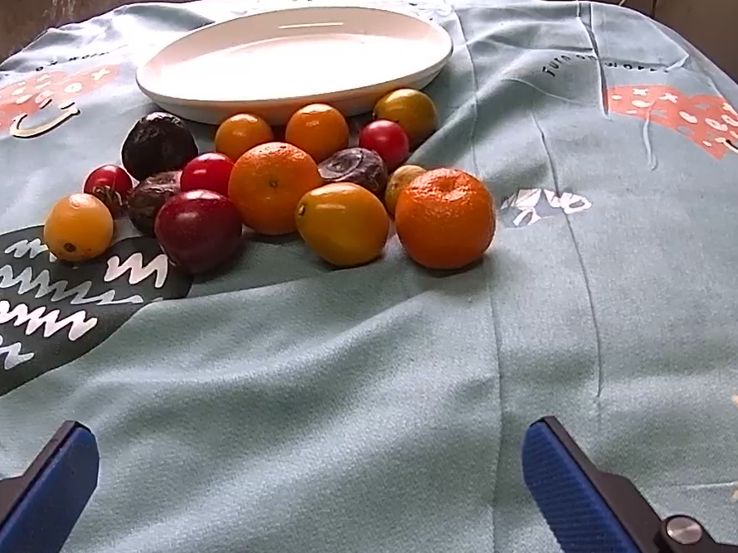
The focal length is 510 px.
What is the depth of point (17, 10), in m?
1.152
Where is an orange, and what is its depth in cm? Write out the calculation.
Pixel: (445, 206)
Endpoints: (444, 168), (444, 269)
Apparent span = 269 - 168 = 101 px
Physical span ~ 4.6 cm
Distance from the camera = focal length * physical span / apparent span = 510 * 4.6 / 101 = 23.2 cm
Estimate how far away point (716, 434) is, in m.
0.128
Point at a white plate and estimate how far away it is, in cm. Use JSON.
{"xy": [266, 64], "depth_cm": 43.0}
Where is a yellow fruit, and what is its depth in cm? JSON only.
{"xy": [77, 233], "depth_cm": 25.0}
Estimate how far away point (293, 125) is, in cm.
28.9
